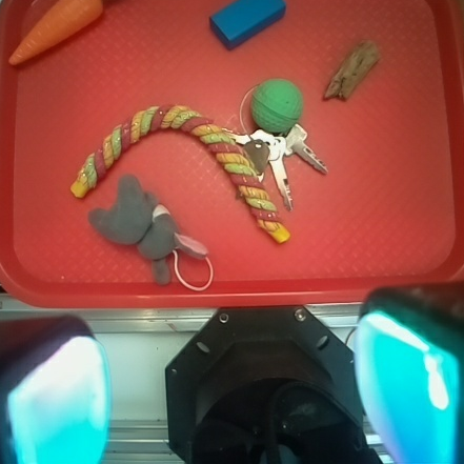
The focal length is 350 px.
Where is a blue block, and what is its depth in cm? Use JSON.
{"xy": [247, 14], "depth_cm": 28.1}
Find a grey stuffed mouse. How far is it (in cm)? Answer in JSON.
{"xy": [139, 223], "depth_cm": 24.7}
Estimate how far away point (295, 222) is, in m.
0.282
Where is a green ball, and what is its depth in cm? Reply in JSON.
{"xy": [279, 104], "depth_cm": 26.0}
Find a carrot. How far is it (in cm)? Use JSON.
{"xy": [64, 21], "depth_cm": 27.6}
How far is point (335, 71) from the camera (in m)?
0.291
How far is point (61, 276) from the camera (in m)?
0.274
